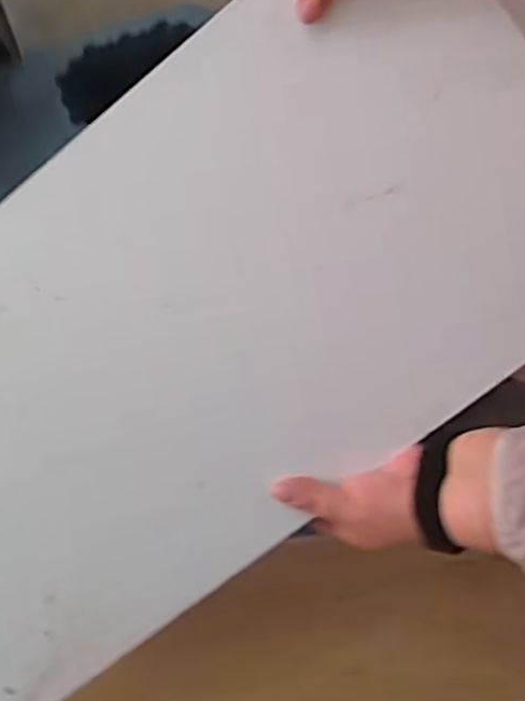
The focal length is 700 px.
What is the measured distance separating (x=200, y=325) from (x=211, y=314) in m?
0.011

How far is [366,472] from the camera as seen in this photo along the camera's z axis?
50.4 centimetres

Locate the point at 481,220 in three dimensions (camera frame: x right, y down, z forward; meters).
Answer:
(0.139, -0.088, 0.459)

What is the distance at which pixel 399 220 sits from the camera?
46.1cm

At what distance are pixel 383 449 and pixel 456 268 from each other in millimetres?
134

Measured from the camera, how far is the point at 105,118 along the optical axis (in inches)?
16.93

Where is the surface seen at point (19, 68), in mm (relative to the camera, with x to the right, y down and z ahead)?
(-335, -392, 893)

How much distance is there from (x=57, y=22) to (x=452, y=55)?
836 mm

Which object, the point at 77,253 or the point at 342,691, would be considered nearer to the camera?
the point at 77,253

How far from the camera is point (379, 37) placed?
0.429 meters

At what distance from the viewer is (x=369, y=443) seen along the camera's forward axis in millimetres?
504

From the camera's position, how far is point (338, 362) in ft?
1.615

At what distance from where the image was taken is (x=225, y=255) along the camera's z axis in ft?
1.524

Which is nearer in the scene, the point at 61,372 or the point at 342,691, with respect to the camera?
the point at 61,372

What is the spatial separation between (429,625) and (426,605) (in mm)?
17

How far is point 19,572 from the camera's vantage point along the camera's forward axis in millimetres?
521

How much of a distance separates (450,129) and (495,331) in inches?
5.39

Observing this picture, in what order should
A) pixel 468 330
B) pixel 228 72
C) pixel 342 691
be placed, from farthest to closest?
pixel 342 691, pixel 468 330, pixel 228 72

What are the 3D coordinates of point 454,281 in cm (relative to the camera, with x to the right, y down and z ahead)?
(12.5, -5.0, 47.4)

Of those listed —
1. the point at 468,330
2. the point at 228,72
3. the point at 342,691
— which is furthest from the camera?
the point at 342,691

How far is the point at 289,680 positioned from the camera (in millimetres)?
685

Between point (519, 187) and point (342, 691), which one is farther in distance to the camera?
point (342, 691)

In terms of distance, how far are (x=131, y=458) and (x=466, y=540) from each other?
22.5 centimetres
